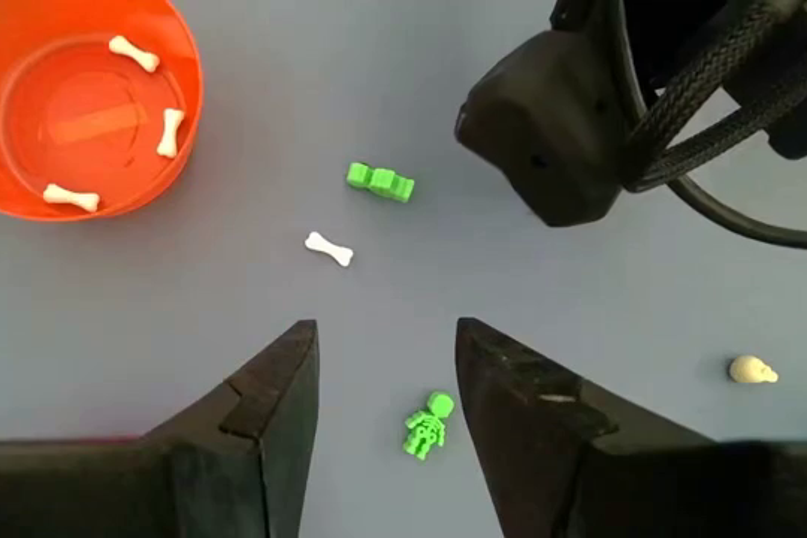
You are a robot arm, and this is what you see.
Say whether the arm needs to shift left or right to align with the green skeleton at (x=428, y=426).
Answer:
right
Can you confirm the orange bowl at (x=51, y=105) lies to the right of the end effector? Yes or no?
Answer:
no
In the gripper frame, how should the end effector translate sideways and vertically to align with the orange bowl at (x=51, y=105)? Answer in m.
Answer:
left 0.155 metres, up 0.046 metres
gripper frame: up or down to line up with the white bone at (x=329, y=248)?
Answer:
down
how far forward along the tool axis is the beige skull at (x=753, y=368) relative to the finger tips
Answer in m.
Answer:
0.140 metres
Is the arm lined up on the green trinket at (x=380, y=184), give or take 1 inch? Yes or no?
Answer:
yes
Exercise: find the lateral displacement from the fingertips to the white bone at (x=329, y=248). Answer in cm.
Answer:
left 1.6 centimetres
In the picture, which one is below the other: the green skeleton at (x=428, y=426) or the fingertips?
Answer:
the green skeleton at (x=428, y=426)
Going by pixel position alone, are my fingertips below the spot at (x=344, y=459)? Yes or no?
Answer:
no
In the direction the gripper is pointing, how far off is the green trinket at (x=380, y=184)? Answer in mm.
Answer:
152 millimetres
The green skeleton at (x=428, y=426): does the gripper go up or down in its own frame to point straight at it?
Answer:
down
